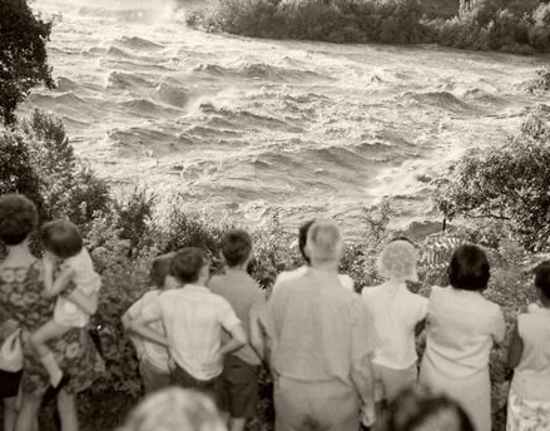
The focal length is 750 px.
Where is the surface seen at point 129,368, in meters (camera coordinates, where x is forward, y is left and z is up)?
(5.31, 1.02, -1.07)

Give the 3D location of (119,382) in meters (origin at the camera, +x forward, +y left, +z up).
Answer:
(5.31, 1.09, -1.17)

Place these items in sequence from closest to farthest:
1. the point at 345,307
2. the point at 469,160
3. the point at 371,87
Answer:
the point at 345,307 → the point at 469,160 → the point at 371,87

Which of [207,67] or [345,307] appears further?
[207,67]

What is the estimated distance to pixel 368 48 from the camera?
56612 mm

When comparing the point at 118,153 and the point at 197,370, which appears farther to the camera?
the point at 118,153

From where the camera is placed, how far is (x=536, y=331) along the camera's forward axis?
14.2 feet

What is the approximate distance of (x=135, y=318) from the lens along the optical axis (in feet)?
14.6

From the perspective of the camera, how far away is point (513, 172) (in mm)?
15893

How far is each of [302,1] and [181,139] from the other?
30651 millimetres

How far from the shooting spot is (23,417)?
4.40 m

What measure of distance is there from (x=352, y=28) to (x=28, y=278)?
2255 inches

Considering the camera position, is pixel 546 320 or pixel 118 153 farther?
pixel 118 153

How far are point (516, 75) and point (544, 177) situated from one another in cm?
3383

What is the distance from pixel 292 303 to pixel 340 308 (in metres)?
0.26

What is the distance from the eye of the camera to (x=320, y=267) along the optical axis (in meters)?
4.04

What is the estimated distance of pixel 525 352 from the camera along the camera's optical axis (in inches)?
172

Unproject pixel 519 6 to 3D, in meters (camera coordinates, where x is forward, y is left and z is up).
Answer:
(68.96, -22.99, 19.63)

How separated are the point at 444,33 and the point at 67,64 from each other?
30771mm

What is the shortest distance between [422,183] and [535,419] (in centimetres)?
2533

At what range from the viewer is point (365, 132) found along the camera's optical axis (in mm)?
34584

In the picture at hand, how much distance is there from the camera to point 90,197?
2138cm

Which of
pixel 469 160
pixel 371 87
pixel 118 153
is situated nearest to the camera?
pixel 469 160
